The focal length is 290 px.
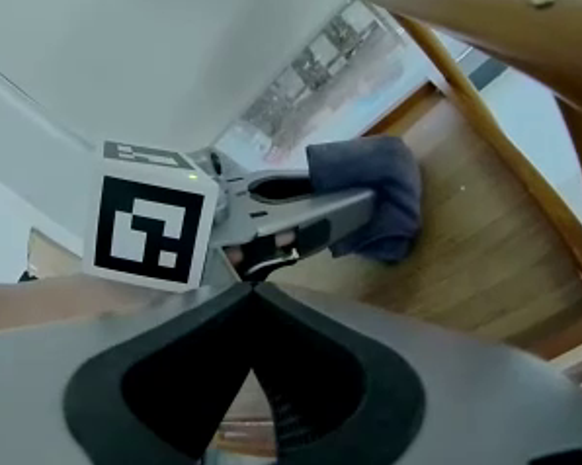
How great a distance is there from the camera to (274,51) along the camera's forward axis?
16.90 inches

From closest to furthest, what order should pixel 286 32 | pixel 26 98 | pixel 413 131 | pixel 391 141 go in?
pixel 391 141, pixel 413 131, pixel 286 32, pixel 26 98

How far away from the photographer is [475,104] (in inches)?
9.01

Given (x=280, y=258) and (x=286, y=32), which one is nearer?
(x=280, y=258)

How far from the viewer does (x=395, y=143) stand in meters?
0.219

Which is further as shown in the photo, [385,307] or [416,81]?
[416,81]

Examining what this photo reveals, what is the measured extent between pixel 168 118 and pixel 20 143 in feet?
1.305

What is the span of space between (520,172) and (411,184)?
0.252 feet

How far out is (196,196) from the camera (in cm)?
13.8

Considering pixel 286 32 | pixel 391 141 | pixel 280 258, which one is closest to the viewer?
pixel 280 258

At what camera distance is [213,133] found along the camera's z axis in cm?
57.3

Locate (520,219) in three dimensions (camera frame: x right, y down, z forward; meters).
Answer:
(0.142, 0.000, 0.164)

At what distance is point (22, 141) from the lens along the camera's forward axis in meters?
0.523

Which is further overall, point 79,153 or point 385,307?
point 79,153

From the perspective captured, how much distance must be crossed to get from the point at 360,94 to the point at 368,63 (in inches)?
3.83

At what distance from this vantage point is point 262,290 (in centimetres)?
10.7

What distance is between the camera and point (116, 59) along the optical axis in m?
0.451

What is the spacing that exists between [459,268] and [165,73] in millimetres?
556

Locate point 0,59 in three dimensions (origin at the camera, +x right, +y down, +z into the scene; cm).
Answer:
(-73.0, -37.6, 44.1)

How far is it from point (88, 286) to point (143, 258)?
0.069 meters

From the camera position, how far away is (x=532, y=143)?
421 mm

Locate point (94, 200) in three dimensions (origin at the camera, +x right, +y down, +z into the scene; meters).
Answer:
(-0.094, -0.011, 0.125)

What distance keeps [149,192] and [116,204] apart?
0.018m
